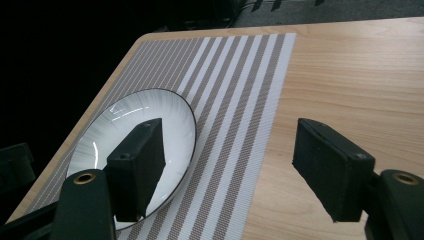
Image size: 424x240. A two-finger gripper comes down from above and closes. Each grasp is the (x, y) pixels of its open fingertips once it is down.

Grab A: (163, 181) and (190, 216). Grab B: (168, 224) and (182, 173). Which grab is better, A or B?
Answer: A

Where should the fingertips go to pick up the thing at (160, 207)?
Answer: [[167, 189], [183, 209]]

